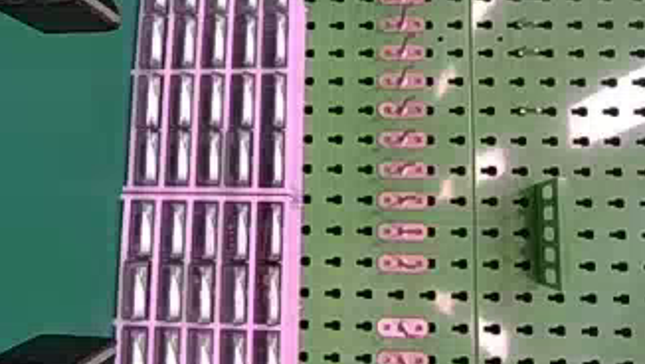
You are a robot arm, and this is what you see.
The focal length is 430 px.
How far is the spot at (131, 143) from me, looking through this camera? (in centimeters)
~56 centimeters
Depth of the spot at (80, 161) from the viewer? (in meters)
~0.47 meters
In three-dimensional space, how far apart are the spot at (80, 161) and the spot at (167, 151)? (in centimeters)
~11 centimeters
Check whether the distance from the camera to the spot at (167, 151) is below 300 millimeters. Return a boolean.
False
